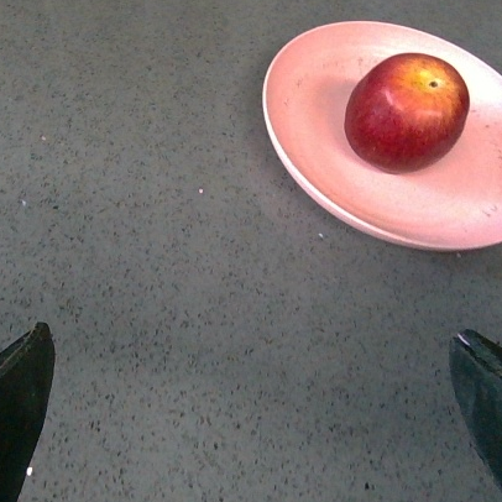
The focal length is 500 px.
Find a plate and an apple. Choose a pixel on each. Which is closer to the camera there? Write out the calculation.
Plate: pixel (487, 191), depth: about 36.7 cm
Apple: pixel (407, 109), depth: about 31.4 cm
Depths: 31.4 < 36.7
Closer: apple
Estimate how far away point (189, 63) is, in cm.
40.4
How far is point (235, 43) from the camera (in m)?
0.424
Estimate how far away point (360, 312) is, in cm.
30.3
